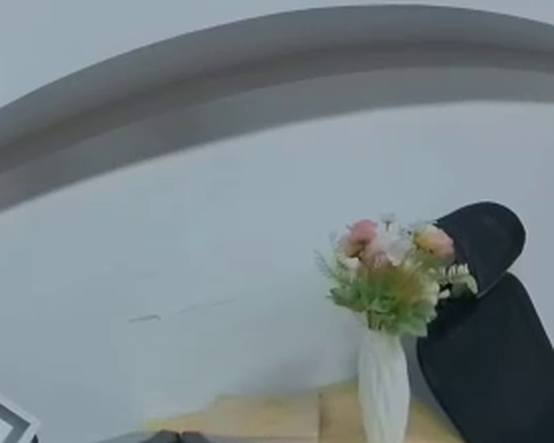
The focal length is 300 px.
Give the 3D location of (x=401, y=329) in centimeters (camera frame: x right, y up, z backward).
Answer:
(16.5, -13.1, -38.3)

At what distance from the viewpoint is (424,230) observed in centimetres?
42.9

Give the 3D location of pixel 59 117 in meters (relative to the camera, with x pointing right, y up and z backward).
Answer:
(-0.485, 0.269, -0.593)

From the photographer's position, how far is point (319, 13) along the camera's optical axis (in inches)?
22.97

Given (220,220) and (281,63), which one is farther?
(281,63)

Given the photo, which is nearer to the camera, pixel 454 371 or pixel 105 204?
pixel 454 371

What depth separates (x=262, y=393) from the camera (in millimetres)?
644

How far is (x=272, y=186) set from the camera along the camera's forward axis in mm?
691

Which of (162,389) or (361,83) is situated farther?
(361,83)

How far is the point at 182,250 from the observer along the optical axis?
25.35 inches

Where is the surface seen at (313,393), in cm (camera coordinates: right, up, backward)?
(9.0, -34.2, -57.3)

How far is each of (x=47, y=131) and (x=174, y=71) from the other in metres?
0.347

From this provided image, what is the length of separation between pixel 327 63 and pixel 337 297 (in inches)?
22.57

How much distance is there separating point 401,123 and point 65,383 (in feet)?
3.463

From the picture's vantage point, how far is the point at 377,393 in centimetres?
40.8

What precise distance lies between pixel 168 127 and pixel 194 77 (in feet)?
0.442

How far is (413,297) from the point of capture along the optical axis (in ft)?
1.257

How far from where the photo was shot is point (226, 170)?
67.7cm

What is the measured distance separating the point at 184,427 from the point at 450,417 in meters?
0.524

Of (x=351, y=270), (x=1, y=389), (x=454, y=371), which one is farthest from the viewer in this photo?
(x=1, y=389)

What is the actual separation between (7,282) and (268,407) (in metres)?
0.709

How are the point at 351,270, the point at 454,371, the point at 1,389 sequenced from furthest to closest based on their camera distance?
the point at 1,389 > the point at 454,371 > the point at 351,270

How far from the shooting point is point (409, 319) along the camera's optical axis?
1.248 feet
